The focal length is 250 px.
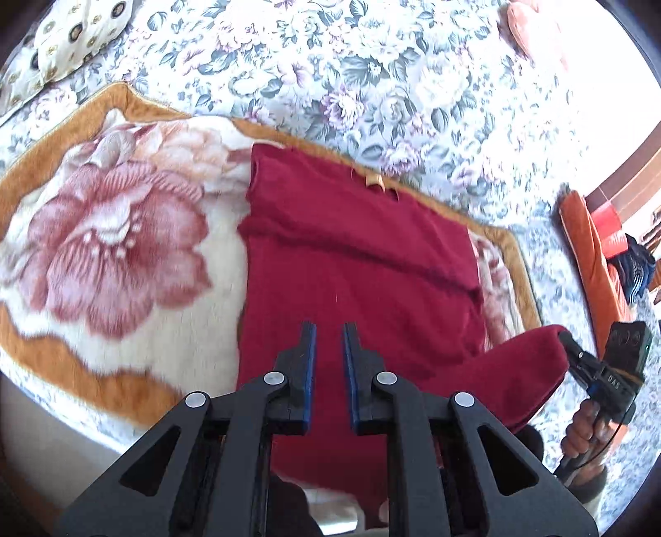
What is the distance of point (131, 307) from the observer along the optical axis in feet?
0.600

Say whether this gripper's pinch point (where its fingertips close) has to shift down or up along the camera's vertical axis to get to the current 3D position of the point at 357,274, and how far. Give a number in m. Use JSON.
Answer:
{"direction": "up", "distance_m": 0.030}

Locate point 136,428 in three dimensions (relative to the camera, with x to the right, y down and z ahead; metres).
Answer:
(-0.175, 0.144, 0.149)

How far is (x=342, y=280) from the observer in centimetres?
28.4

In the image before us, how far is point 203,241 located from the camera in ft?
0.818

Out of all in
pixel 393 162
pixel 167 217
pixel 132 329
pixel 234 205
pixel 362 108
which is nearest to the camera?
pixel 132 329

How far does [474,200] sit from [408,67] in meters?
0.340

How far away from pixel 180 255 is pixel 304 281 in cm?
13.3

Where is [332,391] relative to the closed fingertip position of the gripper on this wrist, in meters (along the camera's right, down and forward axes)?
(0.005, 0.081, 0.093)

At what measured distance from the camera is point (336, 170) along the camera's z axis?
15.47 inches

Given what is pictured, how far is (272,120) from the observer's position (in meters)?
0.402

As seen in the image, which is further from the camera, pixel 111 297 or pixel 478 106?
pixel 478 106

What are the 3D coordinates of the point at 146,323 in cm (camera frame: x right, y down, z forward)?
(-16.3, 4.8, 18.4)

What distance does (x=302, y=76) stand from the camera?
0.348m

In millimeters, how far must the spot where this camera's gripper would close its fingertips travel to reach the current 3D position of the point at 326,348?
117

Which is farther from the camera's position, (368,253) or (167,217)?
(368,253)

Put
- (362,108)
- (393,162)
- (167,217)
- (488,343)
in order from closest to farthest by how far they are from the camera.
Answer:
(167,217)
(488,343)
(362,108)
(393,162)

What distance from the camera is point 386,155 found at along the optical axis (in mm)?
456

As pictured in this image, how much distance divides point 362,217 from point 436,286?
0.147m

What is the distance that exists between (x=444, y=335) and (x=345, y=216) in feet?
0.679

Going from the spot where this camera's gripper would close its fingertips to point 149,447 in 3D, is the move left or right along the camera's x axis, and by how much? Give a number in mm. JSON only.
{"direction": "left", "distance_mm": 47}

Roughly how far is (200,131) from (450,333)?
48.4 cm

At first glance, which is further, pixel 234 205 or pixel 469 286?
pixel 469 286

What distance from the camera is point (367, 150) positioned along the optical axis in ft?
1.476

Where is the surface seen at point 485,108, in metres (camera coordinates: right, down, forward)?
(0.344, -0.352, 0.391)

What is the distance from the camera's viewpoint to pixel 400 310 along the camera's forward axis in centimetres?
29.9
